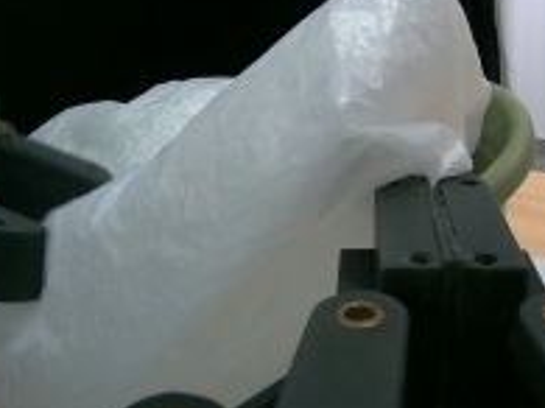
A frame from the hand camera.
Find the depth of the spot at (x=347, y=233).
(a) 12.8 cm
(b) 19.1 cm
a
Would you say the bag at (x=258, y=224) sits under 9 cm away from the camera?
(a) Yes
(b) No
b
Which of the spot at (x=255, y=124) or the spot at (x=448, y=336) is the shorter distance from the camera?
(a) the spot at (x=255, y=124)
(b) the spot at (x=448, y=336)
b
What's the range from the camera to the spot at (x=448, y=104)?
(a) 40.0 cm
(b) 13.3 cm
(c) 23.0 cm
b
Measure the spot at (x=448, y=104) to the bag at (x=258, y=224), straight line.
(a) 7.6 cm
(b) 5.0 cm
(c) 3.3 cm
b
What's the distance from my viewpoint to the spot at (x=93, y=210)?
(a) 7.7 cm
(b) 16.6 cm
b
